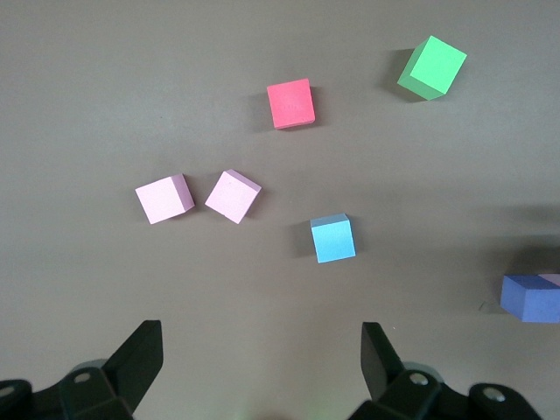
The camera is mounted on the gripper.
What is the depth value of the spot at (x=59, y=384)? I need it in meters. 0.103
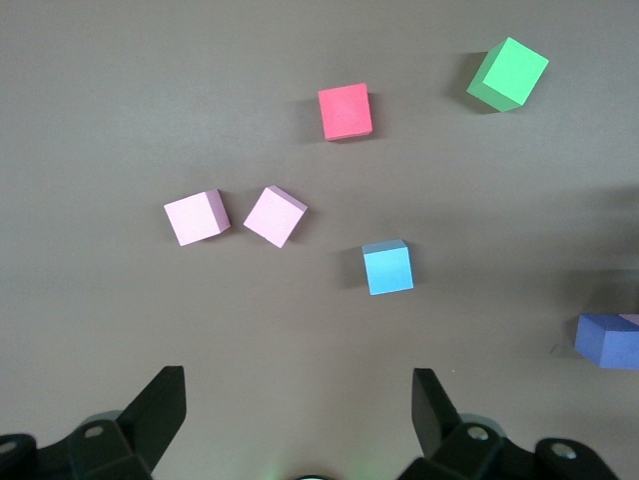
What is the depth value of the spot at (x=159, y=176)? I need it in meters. 0.577
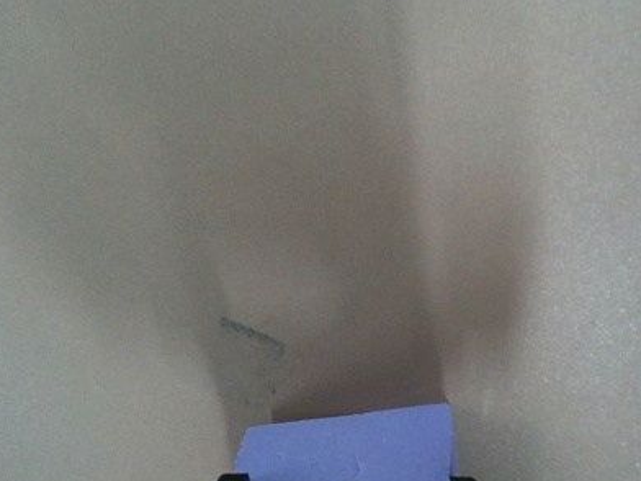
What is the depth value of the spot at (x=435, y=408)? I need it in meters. 0.174
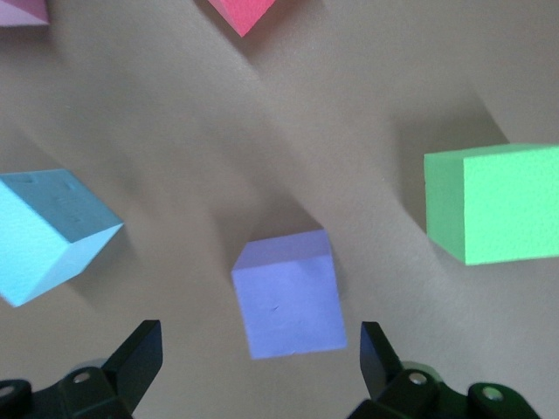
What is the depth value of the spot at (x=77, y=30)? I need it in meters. 0.232
